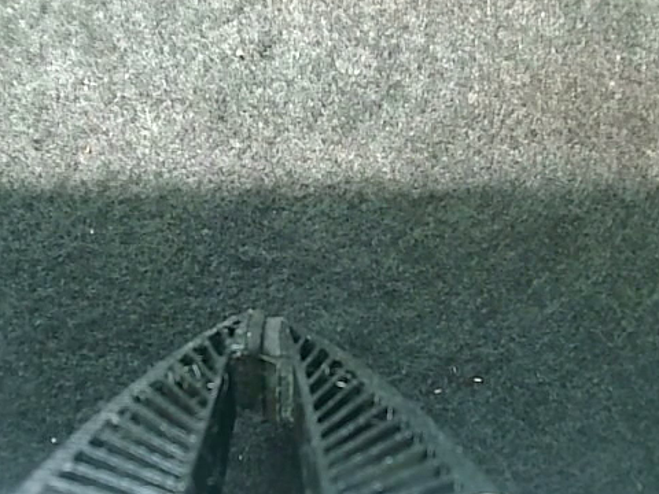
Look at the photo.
Measured from the camera, the spot at pixel (214,40) is 154mm away.
From where the picture was taken, the spot at pixel (7,262) is about 148mm away.
In camera coordinates, the spot at pixel (66,103) has a depth of 153mm.
The scene depth at the spot at pixel (61,313) is 147mm.
The distance of the spot at pixel (214,40) from the spot at pixel (7,262) is about 74mm.
